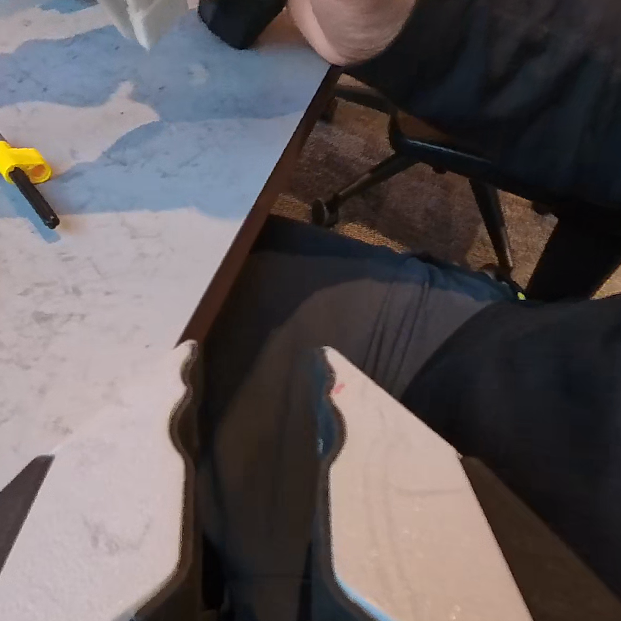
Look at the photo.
> How far does the spot at pixel (x=381, y=358) lie from the point of view of this shot?
[a] 28.0 cm
[b] 14.4 cm
[a] 28.0 cm
> Checking: how far is the spot at pixel (x=502, y=394) from my camera right now?
[a] 9.6 cm
[b] 16.8 cm
[b] 16.8 cm
> How far are the spot at pixel (x=502, y=394) and the spot at pixel (x=525, y=214) from each other?
[a] 141.1 cm
[b] 231.5 cm
[a] 141.1 cm
> Between the spot at pixel (x=212, y=536) and the spot at pixel (x=525, y=214), how much farther out is the latter?
[a] 130.8 cm
[b] 261.2 cm
[a] 130.8 cm
> What's the camera's distance to the spot at pixel (x=99, y=40)?
[a] 12.4 cm
[b] 23.8 cm
[b] 23.8 cm
> distance from camera to the spot at pixel (x=177, y=531)?
[a] 1.9 cm
[b] 7.3 cm
[c] 3.7 cm
[b] 7.3 cm
> Is the spot at pixel (x=514, y=596) out past 10 cm from the camera?
[a] No
[b] Yes
[a] No
